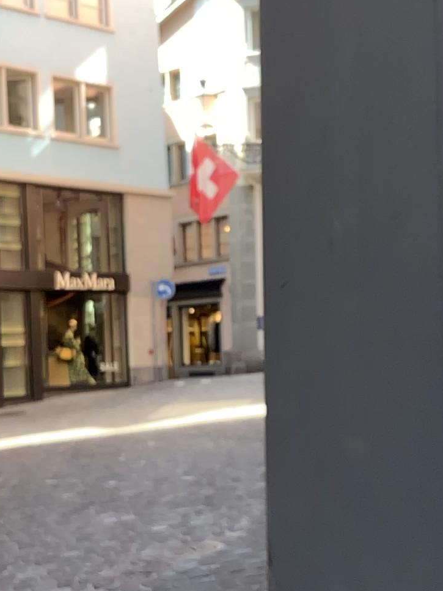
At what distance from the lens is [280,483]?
2.44m

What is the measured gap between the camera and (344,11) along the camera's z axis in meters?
2.00

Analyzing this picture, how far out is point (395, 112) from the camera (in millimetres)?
1763

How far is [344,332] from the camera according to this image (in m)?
2.00

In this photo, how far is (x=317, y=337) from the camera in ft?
7.16

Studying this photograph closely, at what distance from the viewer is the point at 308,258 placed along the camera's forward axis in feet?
7.29

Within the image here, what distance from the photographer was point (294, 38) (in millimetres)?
2284

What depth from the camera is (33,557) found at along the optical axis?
4815 millimetres

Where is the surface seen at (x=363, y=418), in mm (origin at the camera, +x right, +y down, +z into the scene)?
(275, 240, 1918)

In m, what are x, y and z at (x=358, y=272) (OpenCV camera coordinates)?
(0.27, -0.04, 1.93)

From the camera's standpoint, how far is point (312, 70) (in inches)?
85.7
